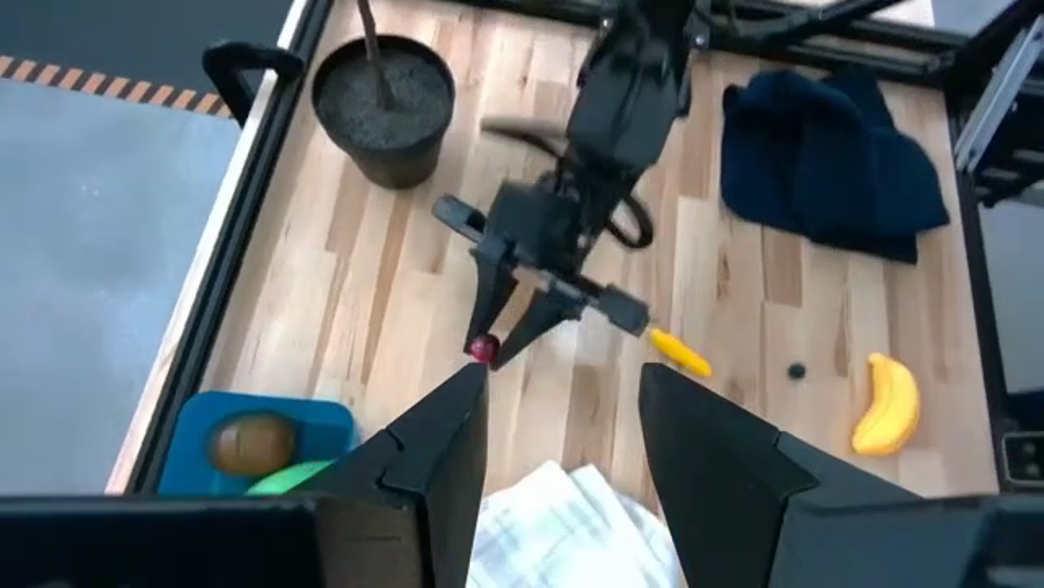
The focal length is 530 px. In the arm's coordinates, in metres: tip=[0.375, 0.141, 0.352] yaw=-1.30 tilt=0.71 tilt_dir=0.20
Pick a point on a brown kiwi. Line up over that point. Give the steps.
Brown kiwi: at (253, 441)
Where the gripper would land: (513, 470)
Gap right in the image: about -0.200 m
Gap up in the image: about 0.017 m
Image right, in the arm's axes = (cos(yaw), sin(yaw)) = (cos(-1.30), sin(-1.30)) = (0.267, -0.964)
Image up, in the arm's axes = (-sin(yaw), cos(yaw)) = (0.964, 0.267)
Move = gap right * image right + gap up * image up = -0.200 * (0.267, -0.964) + 0.017 * (0.964, 0.267) = (-0.037, 0.197) m
New position = tip + move = (0.375, 0.141) + (-0.037, 0.197) = (0.338, 0.338) m
Length of the move = sqrt((-0.037)^2 + 0.197^2) = 0.200 m
Already lined up (within 0.02 m)? 0.200 >= 0.02, so no
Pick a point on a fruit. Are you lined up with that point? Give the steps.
Fruit: at (482, 347)
Where the gripper would land: (513, 470)
Gap right in the image: about -0.027 m
Gap up in the image: about 0.084 m
Image right, in the arm's axes = (cos(yaw), sin(yaw)) = (cos(-1.30), sin(-1.30)) = (0.267, -0.964)
Image up, in the arm's axes = (-sin(yaw), cos(yaw)) = (0.964, 0.267)
Move = gap right * image right + gap up * image up = -0.027 * (0.267, -0.964) + 0.084 * (0.964, 0.267) = (0.074, 0.048) m
New position = tip + move = (0.375, 0.141) + (0.074, 0.048) = (0.449, 0.189) m
Length of the move = sqrt(0.074^2 + 0.048^2) = 0.088 m
Lined up (within 0.02 m)? 0.088 >= 0.02, so no
